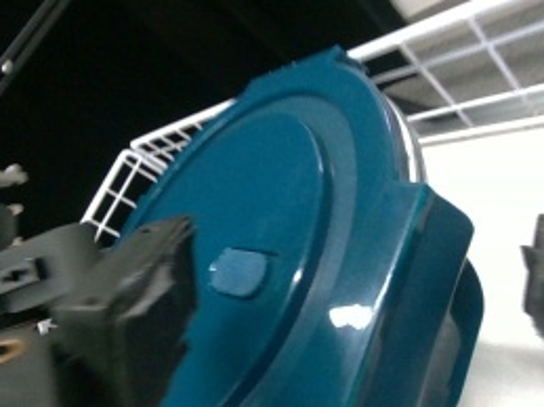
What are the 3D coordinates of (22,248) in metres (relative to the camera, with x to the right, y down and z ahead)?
(-0.091, 0.017, 0.177)

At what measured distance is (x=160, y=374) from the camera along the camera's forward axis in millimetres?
81

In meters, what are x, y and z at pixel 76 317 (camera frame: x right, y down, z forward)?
(-0.028, 0.017, 0.069)

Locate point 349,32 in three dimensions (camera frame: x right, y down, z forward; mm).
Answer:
(265, -576, 1531)

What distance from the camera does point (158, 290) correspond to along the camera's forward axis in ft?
0.266

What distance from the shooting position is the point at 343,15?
1484 mm

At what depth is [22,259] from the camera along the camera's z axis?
0.176 m

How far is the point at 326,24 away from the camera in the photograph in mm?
1523

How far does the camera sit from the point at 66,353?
71mm

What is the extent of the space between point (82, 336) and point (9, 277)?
0.126 meters

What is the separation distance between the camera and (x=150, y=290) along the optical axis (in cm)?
8.0

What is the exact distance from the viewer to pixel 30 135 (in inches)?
34.48

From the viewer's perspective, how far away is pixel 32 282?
0.175 metres
